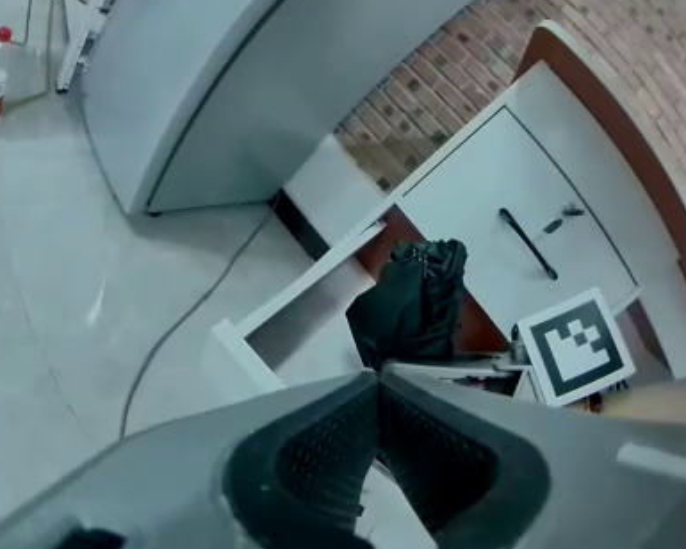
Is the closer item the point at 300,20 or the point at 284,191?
the point at 300,20

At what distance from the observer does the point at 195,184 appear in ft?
1.943

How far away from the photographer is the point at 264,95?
0.481 metres

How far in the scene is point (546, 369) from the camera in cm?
14.0

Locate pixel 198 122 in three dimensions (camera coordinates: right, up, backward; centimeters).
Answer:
(-27.5, 27.3, -42.6)

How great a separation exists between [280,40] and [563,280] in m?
0.590

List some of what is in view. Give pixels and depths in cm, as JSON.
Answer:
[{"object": "umbrella", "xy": [408, 300], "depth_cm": 21.2}]

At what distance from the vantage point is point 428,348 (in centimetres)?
21.2

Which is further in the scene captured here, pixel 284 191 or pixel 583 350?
pixel 284 191

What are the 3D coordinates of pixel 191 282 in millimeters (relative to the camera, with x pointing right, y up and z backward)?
(-345, -24, -585)

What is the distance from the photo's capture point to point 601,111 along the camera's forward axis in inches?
7.51

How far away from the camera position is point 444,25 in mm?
630

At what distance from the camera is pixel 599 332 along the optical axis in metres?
0.128

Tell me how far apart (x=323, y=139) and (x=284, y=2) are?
1.824 feet

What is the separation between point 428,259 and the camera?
213mm

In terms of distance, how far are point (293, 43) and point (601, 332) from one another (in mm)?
596

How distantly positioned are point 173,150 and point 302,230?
57.3 cm

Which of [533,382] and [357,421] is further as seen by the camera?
[533,382]
